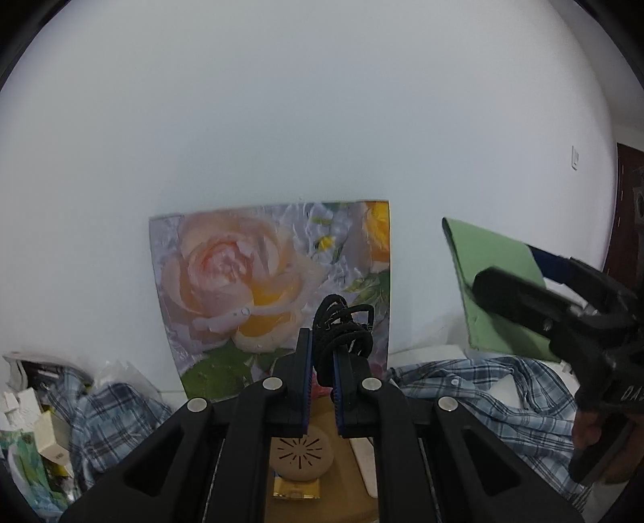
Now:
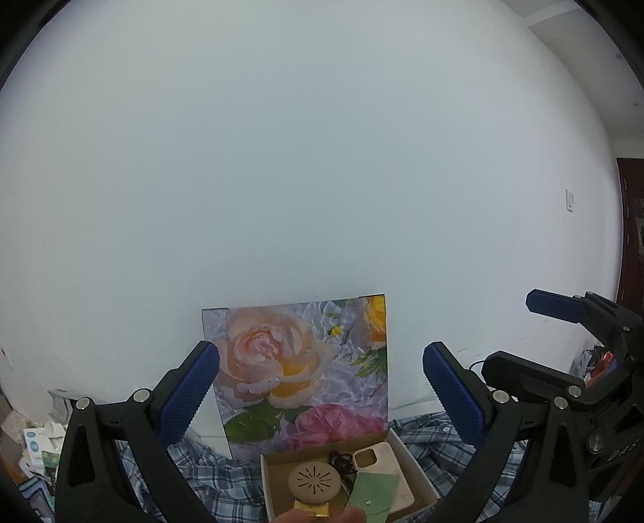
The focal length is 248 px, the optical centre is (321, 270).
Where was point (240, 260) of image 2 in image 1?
[202, 152]
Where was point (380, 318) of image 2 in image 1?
[382, 230]
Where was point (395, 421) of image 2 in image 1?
[393, 370]
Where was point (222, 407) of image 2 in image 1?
[176, 353]
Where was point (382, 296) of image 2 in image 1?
[386, 203]
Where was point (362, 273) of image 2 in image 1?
[359, 175]
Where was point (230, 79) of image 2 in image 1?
out of view
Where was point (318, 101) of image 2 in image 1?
out of view
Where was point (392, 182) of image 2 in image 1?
[398, 79]
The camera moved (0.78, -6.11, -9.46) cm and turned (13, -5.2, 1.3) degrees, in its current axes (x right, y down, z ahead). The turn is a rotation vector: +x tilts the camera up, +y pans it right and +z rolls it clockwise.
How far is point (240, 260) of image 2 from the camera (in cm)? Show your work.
Match in image 1: (202, 152)
Lens distortion: too large to triangulate
Depth ~ 37.4 cm
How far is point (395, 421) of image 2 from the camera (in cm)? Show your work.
Match in image 1: (393, 370)
Lens distortion: too large to triangulate
Depth ~ 41.1 cm
